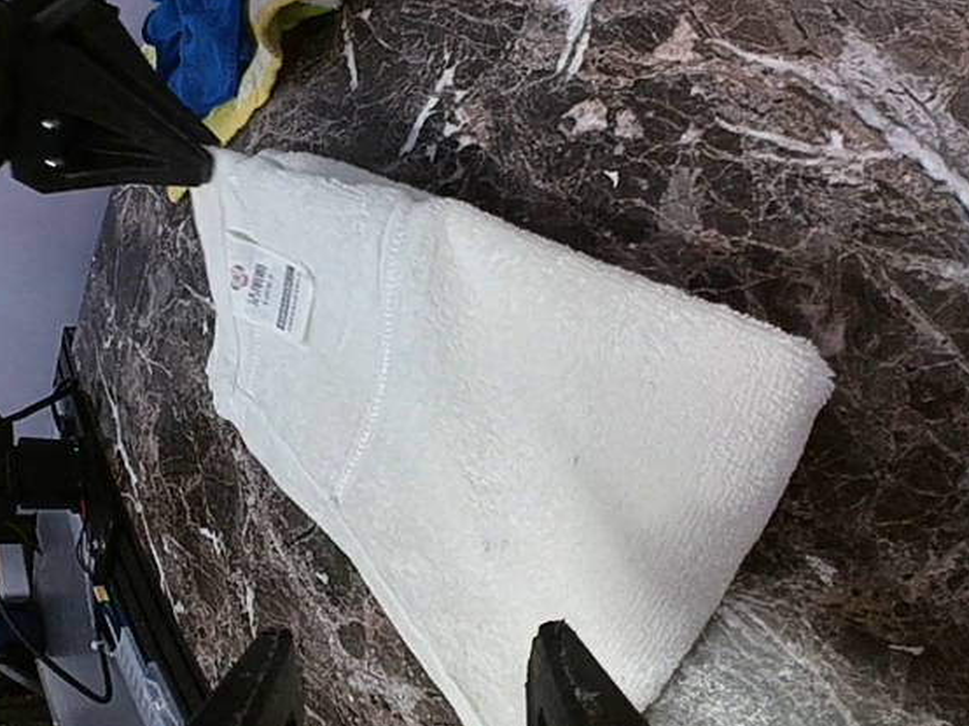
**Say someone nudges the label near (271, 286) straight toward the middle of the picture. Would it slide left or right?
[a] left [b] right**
[b]

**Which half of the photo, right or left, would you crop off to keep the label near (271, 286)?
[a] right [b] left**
[a]

